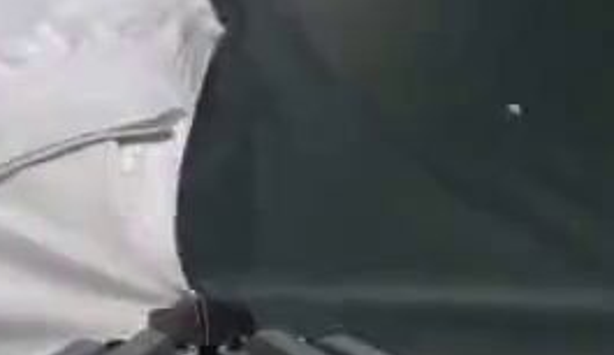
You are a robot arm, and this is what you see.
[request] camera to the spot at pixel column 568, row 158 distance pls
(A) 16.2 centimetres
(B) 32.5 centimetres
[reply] B
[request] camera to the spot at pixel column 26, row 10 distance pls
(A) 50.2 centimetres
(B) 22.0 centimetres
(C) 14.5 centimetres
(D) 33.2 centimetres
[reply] D
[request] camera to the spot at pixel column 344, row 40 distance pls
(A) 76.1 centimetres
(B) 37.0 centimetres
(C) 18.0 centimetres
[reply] B
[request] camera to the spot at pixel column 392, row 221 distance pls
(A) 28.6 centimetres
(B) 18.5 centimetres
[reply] A
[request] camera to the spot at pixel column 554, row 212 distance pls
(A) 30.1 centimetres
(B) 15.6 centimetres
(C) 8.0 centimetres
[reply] A
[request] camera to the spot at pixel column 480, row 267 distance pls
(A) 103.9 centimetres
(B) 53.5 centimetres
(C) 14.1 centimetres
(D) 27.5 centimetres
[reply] D
